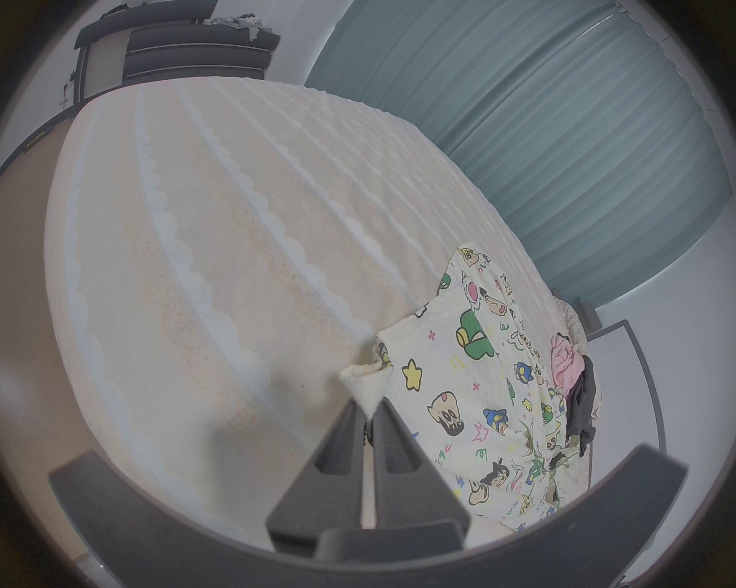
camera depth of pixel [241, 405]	9 centimeters
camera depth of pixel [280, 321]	12 centimeters
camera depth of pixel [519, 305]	43 centimeters
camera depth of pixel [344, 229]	20 centimeters
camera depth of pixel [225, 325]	10 centimeters
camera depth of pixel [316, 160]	23 centimeters
